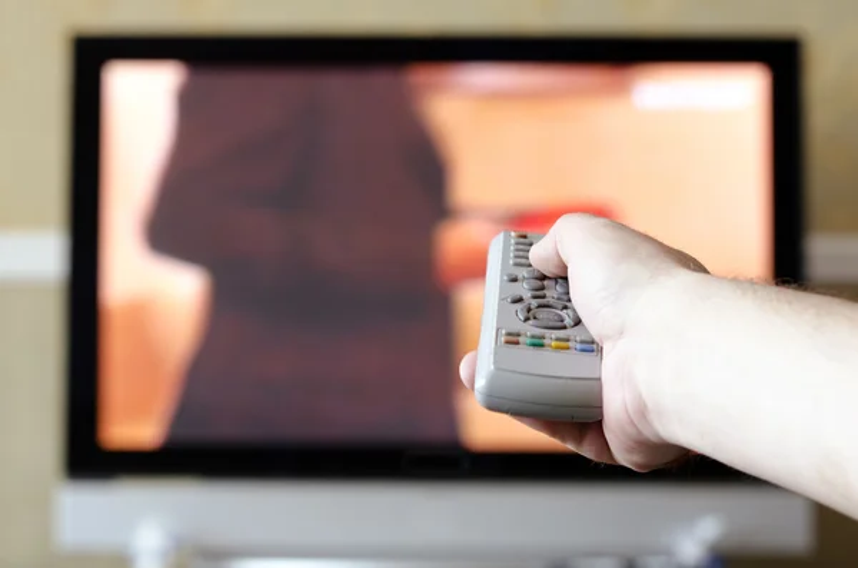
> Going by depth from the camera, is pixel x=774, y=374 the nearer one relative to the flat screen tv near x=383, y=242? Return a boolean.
True
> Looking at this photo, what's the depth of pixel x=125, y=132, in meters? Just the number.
1.96
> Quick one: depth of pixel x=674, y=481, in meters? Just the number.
1.94
